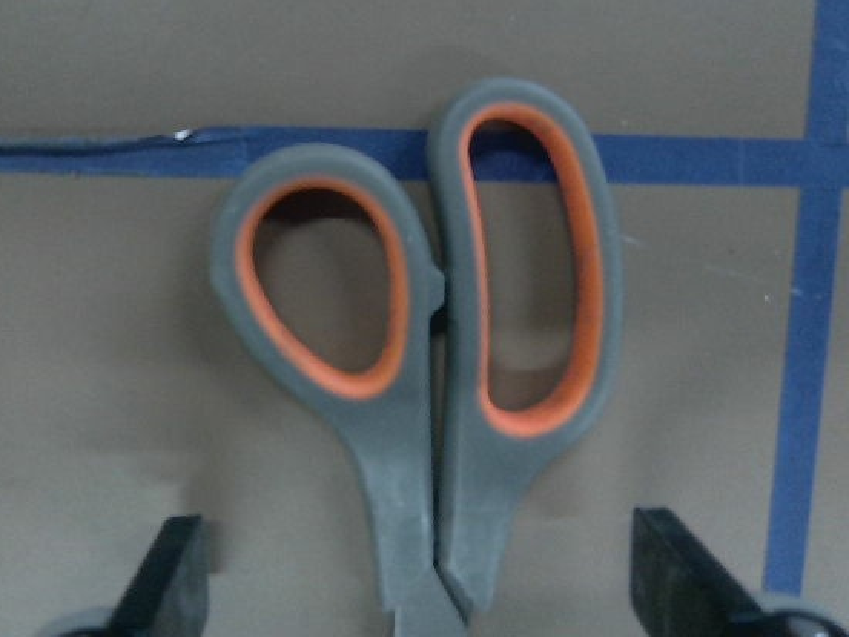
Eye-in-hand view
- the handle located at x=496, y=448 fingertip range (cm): 3.4
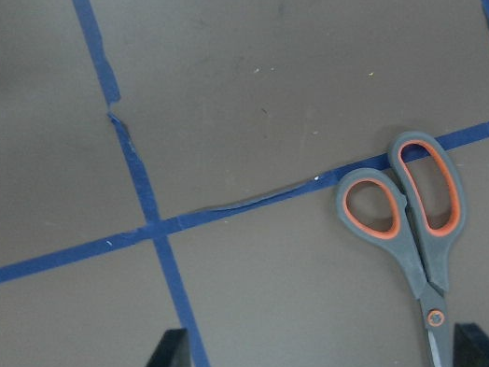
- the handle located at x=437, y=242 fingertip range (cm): 14.1
